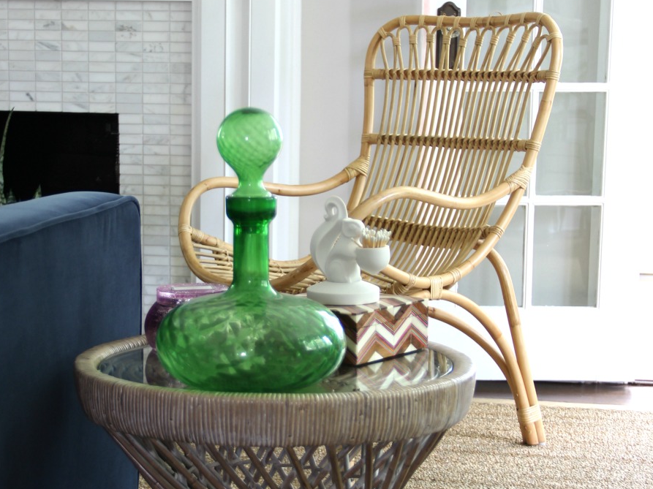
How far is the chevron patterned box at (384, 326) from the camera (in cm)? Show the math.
Edges: (345, 335), (428, 318)
Physical size ≈ 10.4 cm
Apparent size = √((428 - 345)² + (335 - 318)²) = 85 px
Focal length ≈ 1070 px
Depth = focal length · physical size / apparent size = 1070 · 10.4 / 85 = 130.9 cm
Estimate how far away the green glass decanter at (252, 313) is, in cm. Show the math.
Edges: (227, 116), (313, 384)
Physical size ≈ 30.3 cm
Apparent size = √((313 - 227)² + (384 - 116)²) = 281 px
Depth = focal length · physical size / apparent size = 1070 · 30.3 / 281 = 115.4 cm
